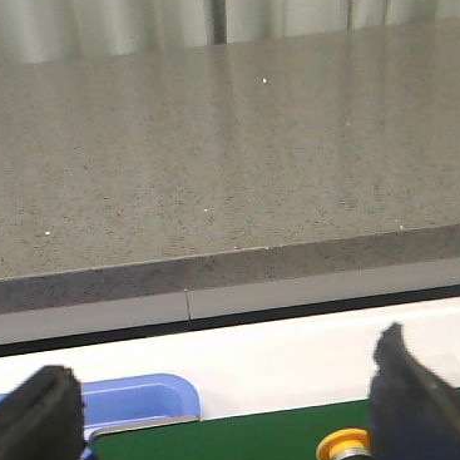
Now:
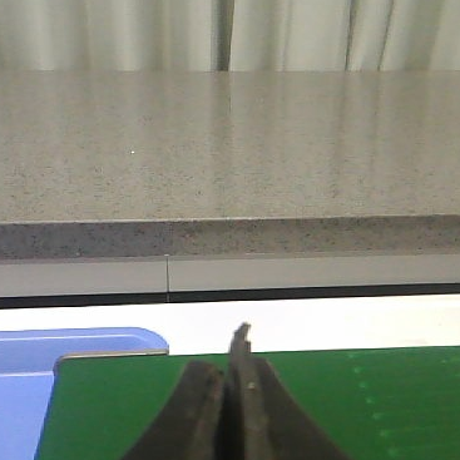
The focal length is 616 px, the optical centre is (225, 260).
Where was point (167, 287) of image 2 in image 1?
[188, 316]
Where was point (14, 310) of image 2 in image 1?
[40, 355]
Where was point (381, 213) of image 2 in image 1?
[400, 227]
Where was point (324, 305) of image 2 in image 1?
[347, 320]
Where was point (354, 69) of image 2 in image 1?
[357, 26]
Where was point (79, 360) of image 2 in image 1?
[113, 436]
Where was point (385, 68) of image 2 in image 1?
[390, 21]
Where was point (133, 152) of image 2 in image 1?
[139, 168]
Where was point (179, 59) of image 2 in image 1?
[174, 36]
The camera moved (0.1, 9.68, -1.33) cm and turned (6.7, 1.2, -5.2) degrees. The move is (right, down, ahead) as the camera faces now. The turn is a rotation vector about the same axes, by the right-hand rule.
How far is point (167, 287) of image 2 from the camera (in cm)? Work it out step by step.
In image 1: (188, 316)
Lens distortion: small
Corrected for the turn = (188, 316) rotated by (-6.7, -1.2, 5.2) degrees = (166, 386)
Disparity in y = 386 - 287 = 99 px
Pixels from centre = 386 - 260 = 126 px
Depth = (focal length * move down - pixels from centre * move ahead) / disparity = (616 * 9.68 - 126 * (-1.33)) / 99 = (5962.88 - (-167.58)) / 99 = 6130.46 / 99 = 61.9 cm
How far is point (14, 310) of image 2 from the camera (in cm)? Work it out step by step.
In image 1: (40, 355)
Lens distortion: small
Corrected for the turn = (40, 355) rotated by (-6.7, -1.2, 5.2) degrees = (10, 413)
Disparity in y = 413 - 310 = 103 px
Pixels from centre = 413 - 260 = 153 px
Depth = (focal length * move down - pixels from centre * move ahead) / disparity = (616 * 9.68 - 153 * (-1.33)) / 103 = (5962.88 - (-203.49)) / 103 = 6166.37 / 103 = 59.9 cm
